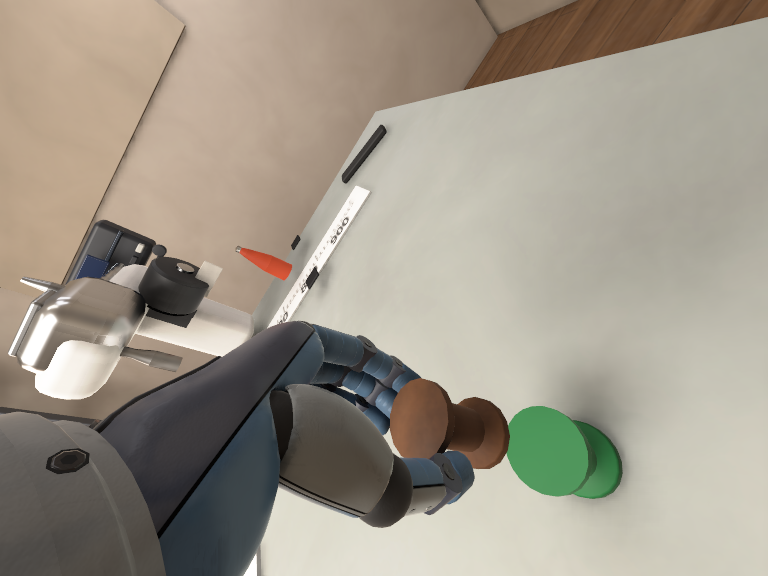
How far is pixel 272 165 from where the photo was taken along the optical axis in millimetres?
1991

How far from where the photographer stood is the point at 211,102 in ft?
5.71

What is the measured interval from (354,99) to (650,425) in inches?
90.50

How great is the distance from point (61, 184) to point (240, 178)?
901 mm

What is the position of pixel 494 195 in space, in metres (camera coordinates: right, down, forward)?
(0.169, -0.141, 0.452)

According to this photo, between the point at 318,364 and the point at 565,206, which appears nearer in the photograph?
the point at 318,364

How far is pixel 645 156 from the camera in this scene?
30.7 cm

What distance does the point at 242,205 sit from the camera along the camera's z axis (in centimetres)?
202.1

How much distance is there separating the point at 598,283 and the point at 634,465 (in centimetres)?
15.6

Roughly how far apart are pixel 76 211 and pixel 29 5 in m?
0.93

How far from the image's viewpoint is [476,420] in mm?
150

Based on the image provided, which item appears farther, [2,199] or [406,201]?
[2,199]

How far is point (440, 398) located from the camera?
131 mm

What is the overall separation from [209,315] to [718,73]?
3.706 feet

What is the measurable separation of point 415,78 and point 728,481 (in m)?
2.50

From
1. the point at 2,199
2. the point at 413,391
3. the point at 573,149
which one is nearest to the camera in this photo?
the point at 413,391

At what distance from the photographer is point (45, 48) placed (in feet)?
4.64

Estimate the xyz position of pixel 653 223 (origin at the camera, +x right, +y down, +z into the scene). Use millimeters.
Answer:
(252, -60, 277)

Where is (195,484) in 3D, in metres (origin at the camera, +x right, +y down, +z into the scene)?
(-0.031, 0.033, 0.049)

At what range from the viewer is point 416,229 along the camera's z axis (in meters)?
0.58

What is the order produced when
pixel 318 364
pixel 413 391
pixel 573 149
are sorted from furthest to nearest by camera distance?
pixel 573 149, pixel 413 391, pixel 318 364

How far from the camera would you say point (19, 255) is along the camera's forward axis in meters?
1.68

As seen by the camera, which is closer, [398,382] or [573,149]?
[398,382]
